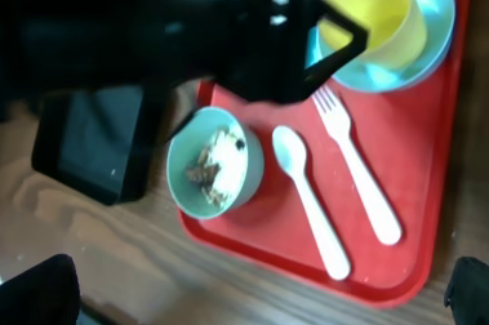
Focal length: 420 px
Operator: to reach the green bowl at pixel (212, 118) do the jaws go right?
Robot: No.
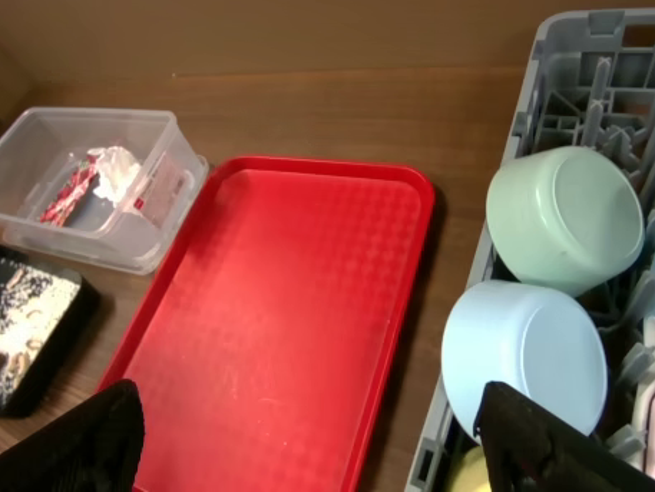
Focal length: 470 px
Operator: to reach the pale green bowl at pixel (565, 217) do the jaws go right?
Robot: Yes.
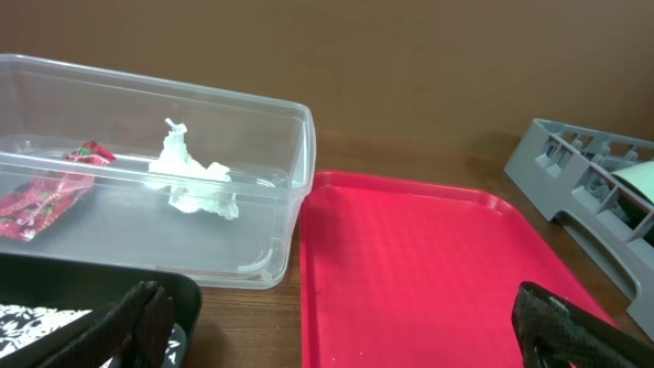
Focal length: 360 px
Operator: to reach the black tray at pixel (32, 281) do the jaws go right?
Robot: No.
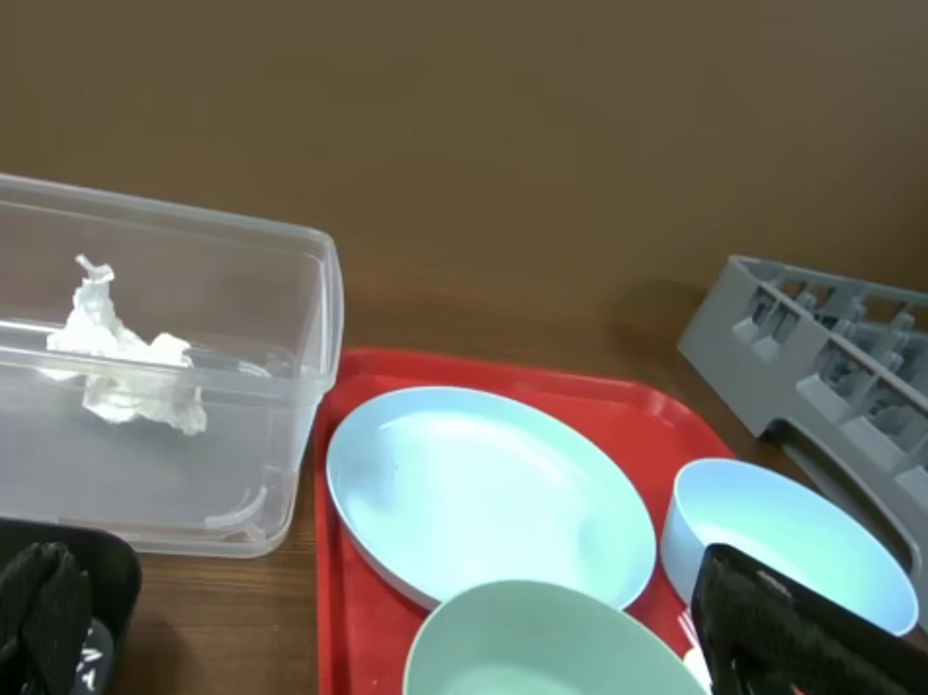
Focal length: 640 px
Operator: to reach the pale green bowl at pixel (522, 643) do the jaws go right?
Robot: Yes.
